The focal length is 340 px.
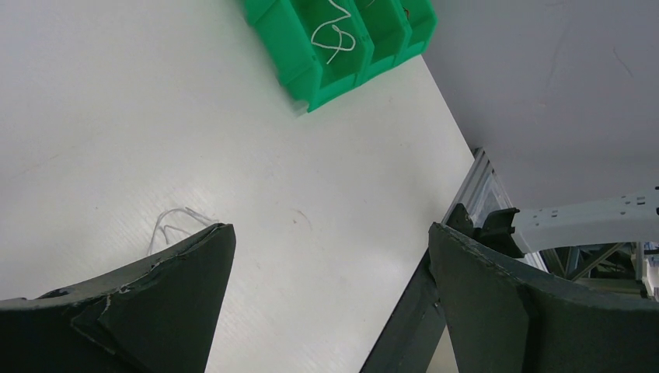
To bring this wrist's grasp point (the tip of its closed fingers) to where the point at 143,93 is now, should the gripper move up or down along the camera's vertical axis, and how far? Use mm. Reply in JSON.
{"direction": "up", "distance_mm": 120}

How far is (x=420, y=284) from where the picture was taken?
0.609 metres

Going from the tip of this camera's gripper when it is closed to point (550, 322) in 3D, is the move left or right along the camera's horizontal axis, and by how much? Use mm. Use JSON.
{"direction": "right", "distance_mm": 44}

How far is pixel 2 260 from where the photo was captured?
26.6cm

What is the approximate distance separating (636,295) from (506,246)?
0.586 feet

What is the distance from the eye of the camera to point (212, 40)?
1.366 feet

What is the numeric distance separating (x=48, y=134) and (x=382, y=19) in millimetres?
496

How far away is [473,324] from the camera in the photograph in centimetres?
10.2

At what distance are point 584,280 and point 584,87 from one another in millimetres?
389

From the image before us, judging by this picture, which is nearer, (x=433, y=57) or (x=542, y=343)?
(x=542, y=343)

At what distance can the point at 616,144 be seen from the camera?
68.8cm

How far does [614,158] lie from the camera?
70.8 cm

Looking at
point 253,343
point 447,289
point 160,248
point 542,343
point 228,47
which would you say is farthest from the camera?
point 228,47

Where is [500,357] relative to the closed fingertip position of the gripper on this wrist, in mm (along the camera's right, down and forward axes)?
(44, 24, -65)

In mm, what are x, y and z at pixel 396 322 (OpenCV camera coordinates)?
(102, 219, 553)

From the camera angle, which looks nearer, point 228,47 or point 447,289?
point 447,289

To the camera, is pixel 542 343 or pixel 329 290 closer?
pixel 542 343

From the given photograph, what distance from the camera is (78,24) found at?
0.324 meters

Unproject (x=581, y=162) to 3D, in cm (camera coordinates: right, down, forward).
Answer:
(55.6, -6.0, 75.0)

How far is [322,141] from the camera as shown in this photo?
50.9 cm

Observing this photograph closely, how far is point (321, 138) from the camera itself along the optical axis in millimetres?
507

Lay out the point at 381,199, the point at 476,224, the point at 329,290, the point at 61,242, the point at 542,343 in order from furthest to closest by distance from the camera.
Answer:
the point at 476,224 → the point at 381,199 → the point at 329,290 → the point at 61,242 → the point at 542,343

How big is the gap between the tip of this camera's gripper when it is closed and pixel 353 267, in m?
0.375

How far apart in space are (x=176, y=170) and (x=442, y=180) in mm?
526

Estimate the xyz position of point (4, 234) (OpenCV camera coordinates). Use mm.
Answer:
(-267, 36, 269)

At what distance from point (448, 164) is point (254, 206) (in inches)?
18.73

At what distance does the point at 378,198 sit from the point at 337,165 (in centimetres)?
9.9
